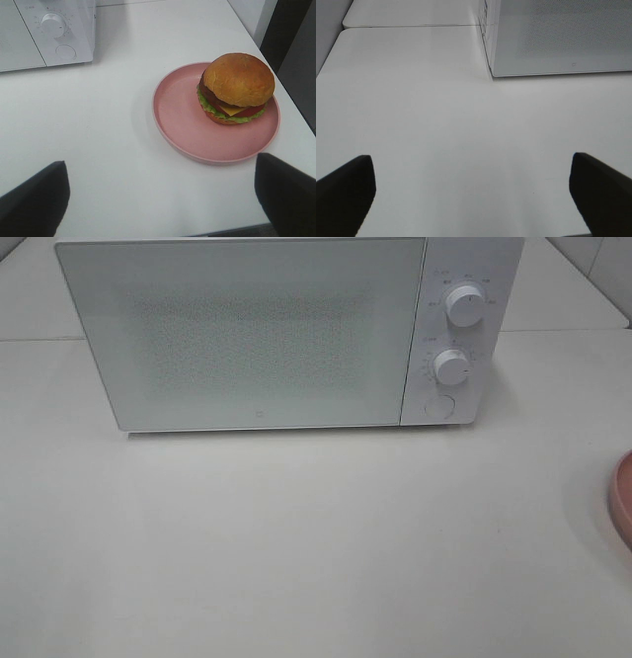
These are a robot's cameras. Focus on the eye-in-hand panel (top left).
Distance, please: fingertips to the pink plate near (183, 116). Report lengths in cm. Round it. About 31 centimeters
